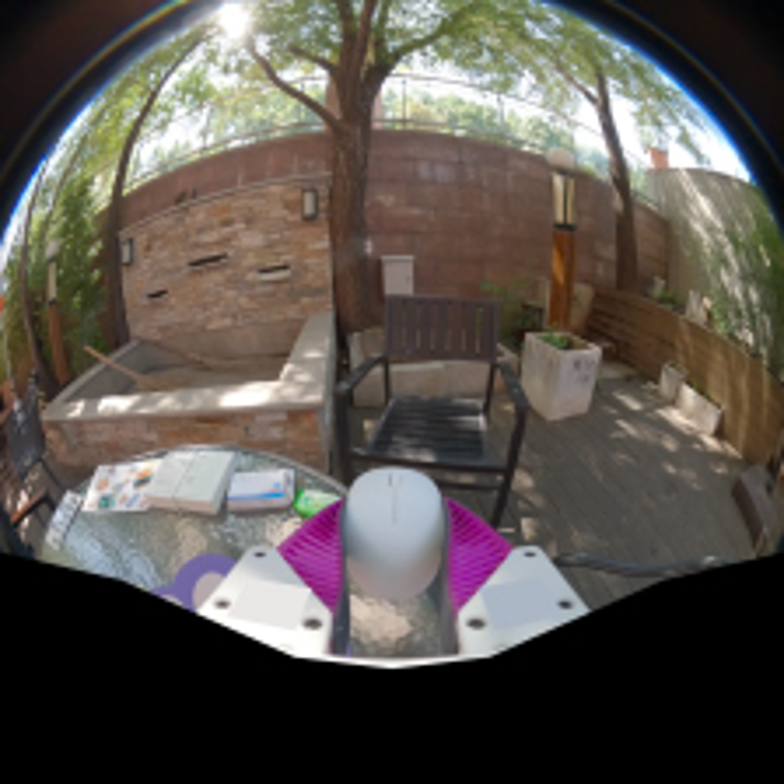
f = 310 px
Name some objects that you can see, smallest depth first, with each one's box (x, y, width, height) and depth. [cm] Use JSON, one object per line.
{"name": "white book", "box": [147, 452, 53, 59], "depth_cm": 37.3}
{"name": "white book", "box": [175, 452, 59, 62], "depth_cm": 39.8}
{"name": "white book", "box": [228, 469, 66, 42], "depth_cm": 41.5}
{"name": "dark outdoor armchair", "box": [336, 298, 192, 230], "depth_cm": 107.9}
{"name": "white square planter", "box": [522, 332, 80, 88], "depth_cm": 180.4}
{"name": "wooden lamp post", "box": [546, 147, 32, 182], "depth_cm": 198.7}
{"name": "white electrical box", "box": [382, 256, 31, 38], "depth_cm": 287.7}

